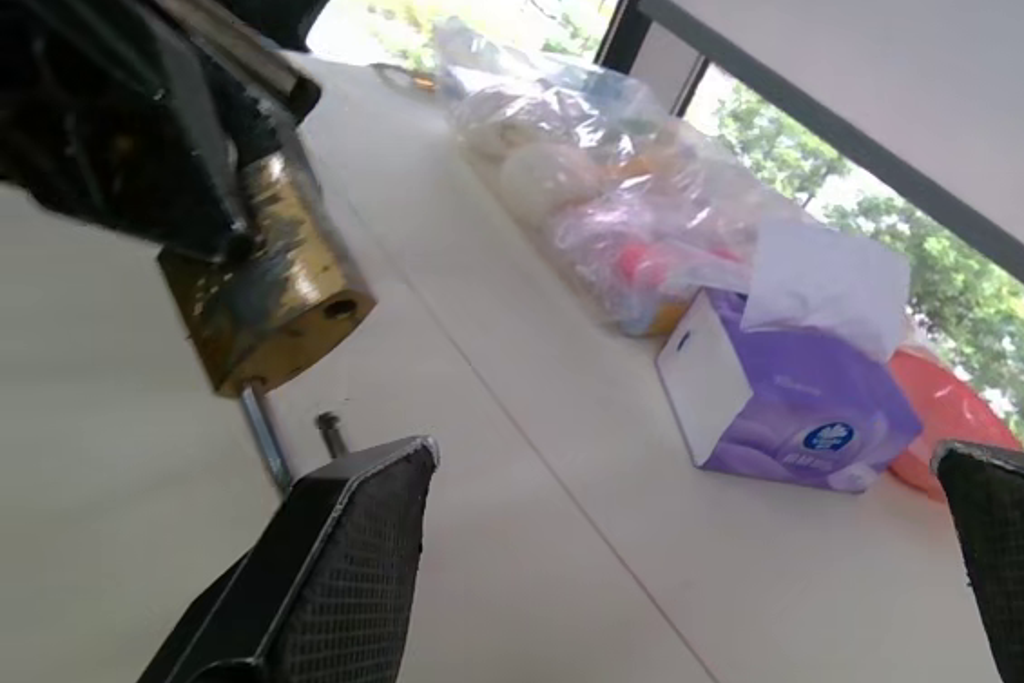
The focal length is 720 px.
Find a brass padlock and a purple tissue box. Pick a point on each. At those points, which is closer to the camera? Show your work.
Brass padlock: pixel (274, 283), depth ≈ 10.6 cm
Purple tissue box: pixel (796, 401), depth ≈ 39.4 cm
Compare the depths: 10.6 < 39.4
Answer: brass padlock
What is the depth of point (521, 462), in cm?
35.6
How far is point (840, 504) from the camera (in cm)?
45.2
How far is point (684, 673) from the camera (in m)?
0.296
